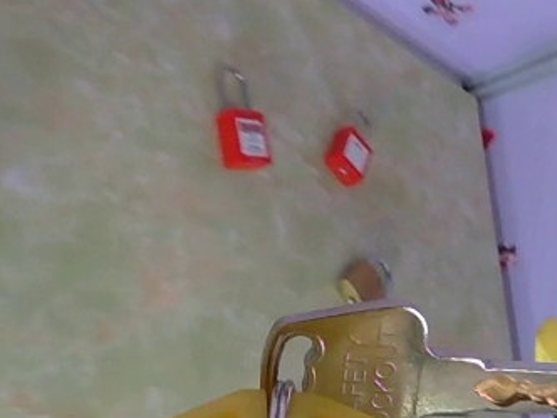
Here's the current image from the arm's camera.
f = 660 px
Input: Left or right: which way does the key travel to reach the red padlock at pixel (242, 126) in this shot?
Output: left
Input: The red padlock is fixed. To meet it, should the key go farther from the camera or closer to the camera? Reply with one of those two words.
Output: farther
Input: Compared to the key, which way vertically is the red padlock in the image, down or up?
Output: up
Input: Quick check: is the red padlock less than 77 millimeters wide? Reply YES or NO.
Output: YES
